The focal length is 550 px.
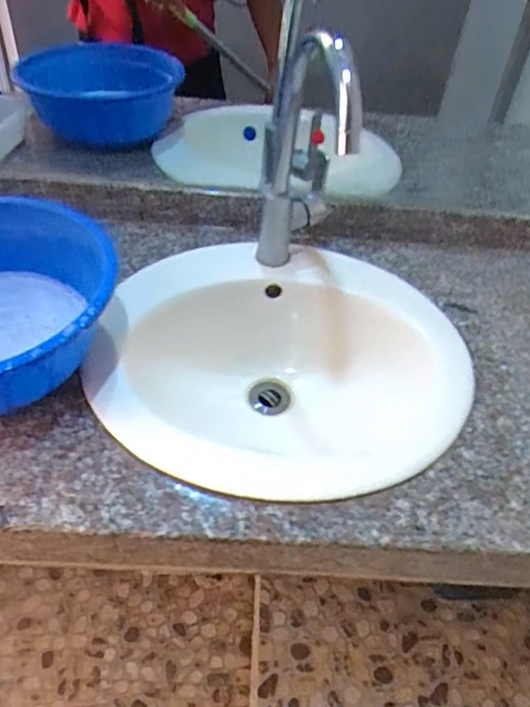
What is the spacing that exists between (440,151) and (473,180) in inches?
5.36

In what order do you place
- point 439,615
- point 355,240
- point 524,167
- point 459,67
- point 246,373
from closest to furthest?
point 246,373, point 355,240, point 439,615, point 524,167, point 459,67

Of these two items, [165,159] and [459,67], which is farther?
[459,67]

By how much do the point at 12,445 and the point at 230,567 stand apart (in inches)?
10.28

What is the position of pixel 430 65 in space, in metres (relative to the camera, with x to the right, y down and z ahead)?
(0.421, -0.732, 1.408)

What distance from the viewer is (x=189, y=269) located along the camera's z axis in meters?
0.808

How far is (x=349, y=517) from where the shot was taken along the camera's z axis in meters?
0.549

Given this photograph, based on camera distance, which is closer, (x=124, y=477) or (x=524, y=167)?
(x=124, y=477)

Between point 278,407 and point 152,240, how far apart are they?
1.026 ft

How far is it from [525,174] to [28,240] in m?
0.955

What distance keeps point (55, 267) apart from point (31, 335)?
0.380 ft

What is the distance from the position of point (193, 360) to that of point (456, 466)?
371 mm

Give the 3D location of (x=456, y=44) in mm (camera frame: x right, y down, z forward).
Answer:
(500, -808, 1448)

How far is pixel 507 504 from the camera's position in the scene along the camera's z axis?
1.872 feet

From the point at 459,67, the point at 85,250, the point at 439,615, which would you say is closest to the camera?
the point at 85,250

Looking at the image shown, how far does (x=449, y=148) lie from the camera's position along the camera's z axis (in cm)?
119.6

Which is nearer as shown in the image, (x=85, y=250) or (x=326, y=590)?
(x=85, y=250)

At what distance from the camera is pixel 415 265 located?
0.860m

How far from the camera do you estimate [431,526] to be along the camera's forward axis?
1.800 ft

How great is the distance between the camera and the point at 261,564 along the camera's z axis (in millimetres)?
594

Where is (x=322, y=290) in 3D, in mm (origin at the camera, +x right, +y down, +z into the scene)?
(80, -87, 768)

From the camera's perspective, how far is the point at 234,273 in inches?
31.77

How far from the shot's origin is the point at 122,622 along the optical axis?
1.114m
